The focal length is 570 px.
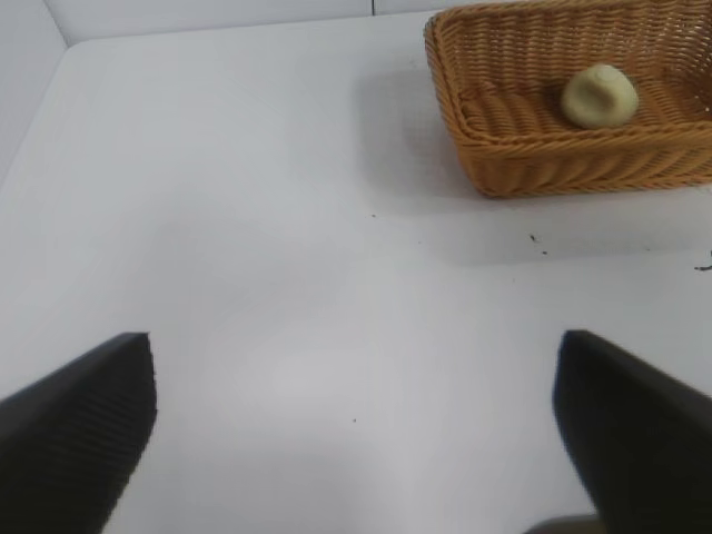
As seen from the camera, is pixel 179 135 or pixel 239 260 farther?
pixel 179 135

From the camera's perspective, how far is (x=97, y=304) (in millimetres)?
395

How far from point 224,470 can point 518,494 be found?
0.540 feet

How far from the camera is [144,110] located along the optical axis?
0.529 m

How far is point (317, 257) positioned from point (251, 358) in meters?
0.089

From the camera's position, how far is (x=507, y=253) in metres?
0.414

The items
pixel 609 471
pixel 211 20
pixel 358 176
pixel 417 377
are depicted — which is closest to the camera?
pixel 609 471

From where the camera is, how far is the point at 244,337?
0.377 meters

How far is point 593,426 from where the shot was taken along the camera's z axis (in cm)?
10.8

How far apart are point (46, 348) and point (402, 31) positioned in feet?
1.441

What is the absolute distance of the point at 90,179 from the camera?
1.551 ft

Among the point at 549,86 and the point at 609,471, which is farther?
the point at 549,86

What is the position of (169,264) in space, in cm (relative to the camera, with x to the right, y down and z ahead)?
(-13.9, 0.9, 41.6)

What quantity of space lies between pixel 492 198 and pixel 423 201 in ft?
0.175

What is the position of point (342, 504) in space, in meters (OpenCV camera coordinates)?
(-0.011, 0.137, 0.315)

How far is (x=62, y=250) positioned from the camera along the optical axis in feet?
1.395

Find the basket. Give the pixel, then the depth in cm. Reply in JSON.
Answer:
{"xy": [534, 155], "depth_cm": 37.4}

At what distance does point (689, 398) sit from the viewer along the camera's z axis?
0.295 ft
